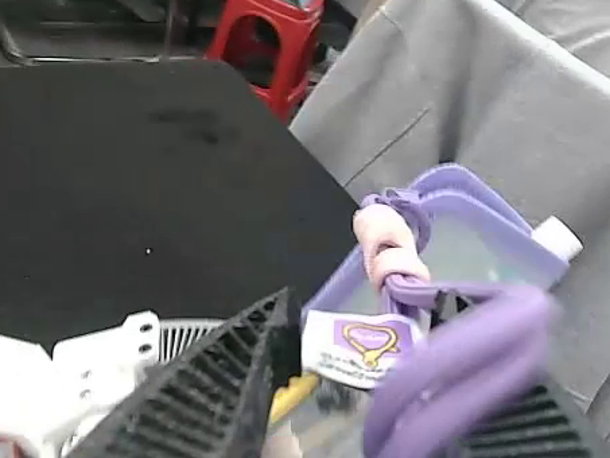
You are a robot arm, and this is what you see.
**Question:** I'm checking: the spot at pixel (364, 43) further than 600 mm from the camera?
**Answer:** yes

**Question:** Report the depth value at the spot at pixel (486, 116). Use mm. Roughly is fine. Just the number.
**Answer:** 693

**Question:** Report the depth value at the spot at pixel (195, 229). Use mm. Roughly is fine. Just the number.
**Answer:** 636

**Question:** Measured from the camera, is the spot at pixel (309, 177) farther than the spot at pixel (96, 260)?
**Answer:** yes

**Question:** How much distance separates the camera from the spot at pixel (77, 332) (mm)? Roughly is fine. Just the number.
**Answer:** 510

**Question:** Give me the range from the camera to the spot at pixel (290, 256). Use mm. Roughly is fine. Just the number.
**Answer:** 642

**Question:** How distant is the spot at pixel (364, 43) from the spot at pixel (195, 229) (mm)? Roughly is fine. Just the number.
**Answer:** 345

